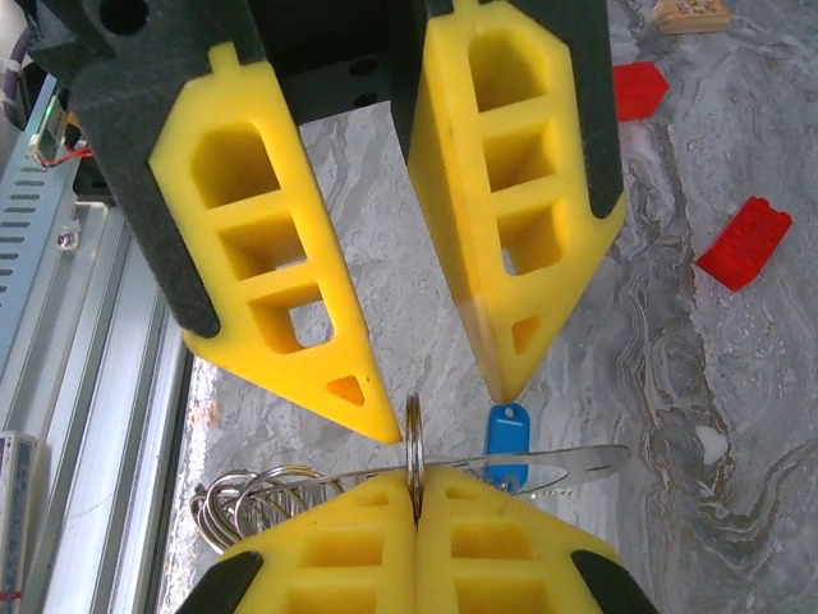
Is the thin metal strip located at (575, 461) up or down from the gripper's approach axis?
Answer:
Down.
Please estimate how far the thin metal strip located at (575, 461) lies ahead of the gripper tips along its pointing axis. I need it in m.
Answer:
0.132 meters.
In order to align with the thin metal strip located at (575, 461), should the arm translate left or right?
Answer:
Right.
